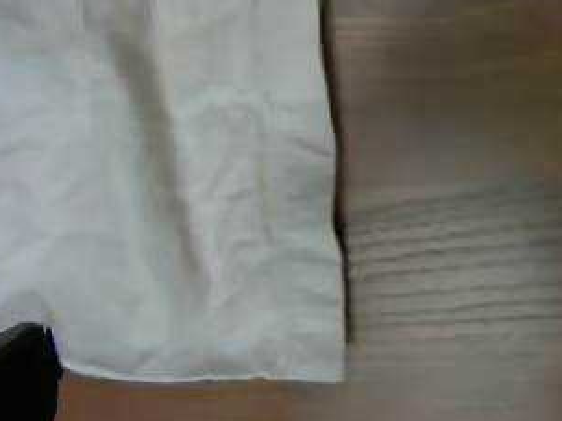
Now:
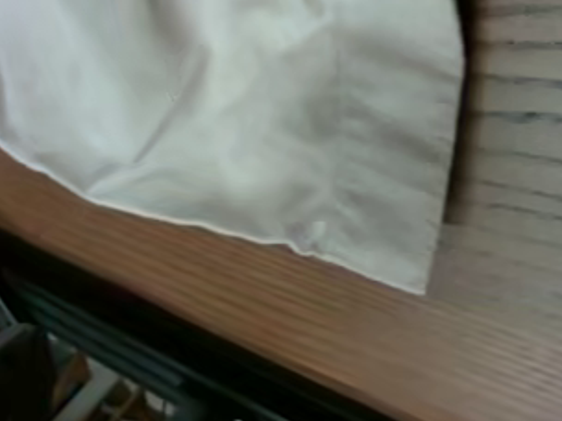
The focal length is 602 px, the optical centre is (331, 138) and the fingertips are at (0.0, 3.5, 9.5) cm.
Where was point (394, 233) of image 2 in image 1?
[322, 350]
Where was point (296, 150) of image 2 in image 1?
[264, 317]
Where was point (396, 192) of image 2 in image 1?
[319, 326]
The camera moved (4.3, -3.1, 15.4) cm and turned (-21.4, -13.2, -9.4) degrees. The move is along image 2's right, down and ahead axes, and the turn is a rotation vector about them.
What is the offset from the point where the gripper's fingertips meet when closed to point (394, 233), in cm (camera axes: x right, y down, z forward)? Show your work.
Same point in image 1: (322, 350)
Lens distortion: small
Without the rotation = (322, 350) rotated by (21.4, 13.2, 9.4) degrees = (445, 126)
Parallax in y = 126 − 233 = -107 px
Pixels from centre = 126 − 138 = -12 px
Depth = (focal length × move down − pixels from centre × move ahead) ÷ parallax = (602 × (-3.1) − (-12) × 15.4) ÷ (-107) = (-1866.2 − (-184.8)) ÷ (-107) = -1681.4 ÷ (-107) = 15.7 cm
Right of the camera = (x − centre x) × depth ÷ focal length = (394 − 331) × 15.7 ÷ 602 = 1.6 cm
Down from the camera = (y − centre y) × depth ÷ focal length = (233 − 138) × 15.7 ÷ 602 = 2.5 cm
Offset = (right, down, depth) − fingertips = (1.6, 2.5, 15.7) − (0.0, 3.5, 9.5) = (1.6, -1.0, 6.2) cm
Between the fingers? no
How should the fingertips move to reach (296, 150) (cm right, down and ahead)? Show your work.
Same point in image 1: (264, 317)
Lens distortion: small
Without the rotation = (264, 317) rotated by (21.4, 13.2, 9.4) degrees = (395, 85)
Parallax in x = 395 − 296 = 99 px
Pixels from centre = 395 − 331 = 64 px
Depth = (focal length × move right − pixels from centre × move ahead) ÷ parallax = (602 × 4.3 − 64 × 15.4) ÷ 99 = (2588.6 − 985.6) ÷ 99 = 1603 ÷ 99 = 16.2 cm
Right of the camera = (x − centre x) × depth ÷ focal length = (296 − 331) × 16.2 ÷ 602 = -0.9 cm
Down from the camera = (y − centre y) × depth ÷ focal length = (150 − 138) × 16.2 ÷ 602 = 0.3 cm
Offset = (right, down, depth) − fingertips = (-0.9, 0.3, 16.2) − (0.0, 3.5, 9.5) = (-0.9, -3.2, 6.7) cm
Between the fingers? no
